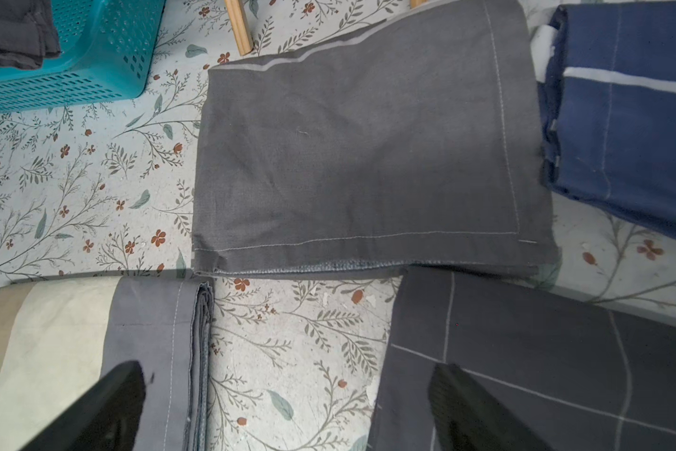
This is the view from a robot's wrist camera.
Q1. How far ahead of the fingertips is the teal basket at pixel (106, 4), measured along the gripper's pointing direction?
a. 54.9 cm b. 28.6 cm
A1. b

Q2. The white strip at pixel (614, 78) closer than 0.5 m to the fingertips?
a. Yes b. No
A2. a

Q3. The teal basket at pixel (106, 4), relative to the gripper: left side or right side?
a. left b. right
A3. a

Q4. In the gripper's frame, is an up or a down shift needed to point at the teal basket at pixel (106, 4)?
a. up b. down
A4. a

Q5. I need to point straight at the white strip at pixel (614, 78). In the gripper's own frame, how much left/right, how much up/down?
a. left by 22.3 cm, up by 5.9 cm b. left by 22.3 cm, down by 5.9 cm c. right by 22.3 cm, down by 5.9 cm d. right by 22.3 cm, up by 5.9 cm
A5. d

